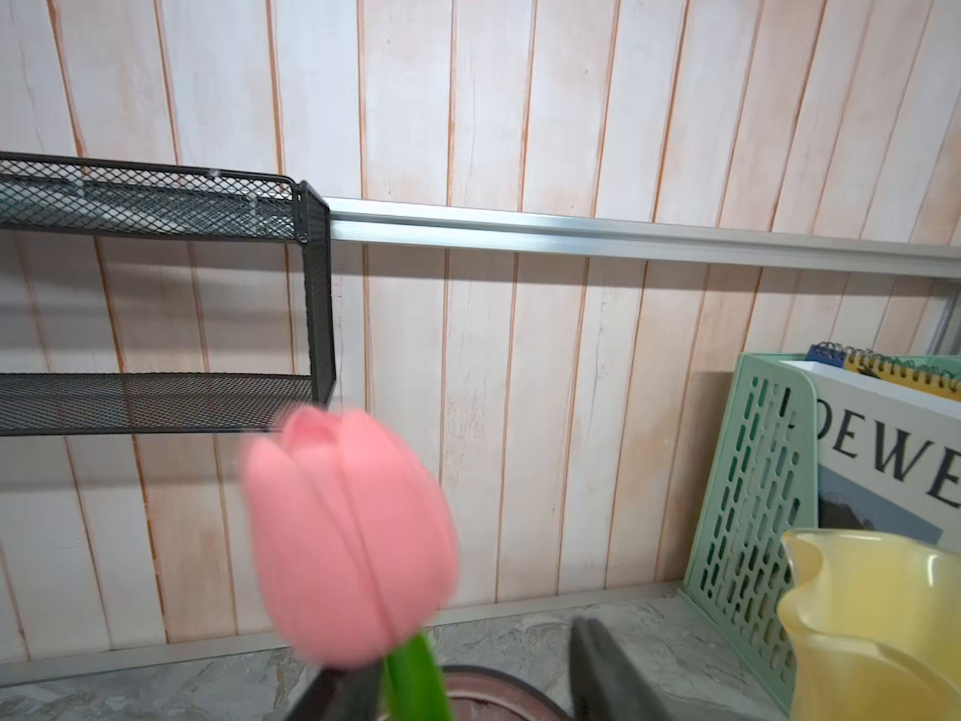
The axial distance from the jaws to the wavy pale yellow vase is 0.076 m.
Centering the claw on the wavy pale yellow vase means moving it 0.243 m right and 0.124 m down.
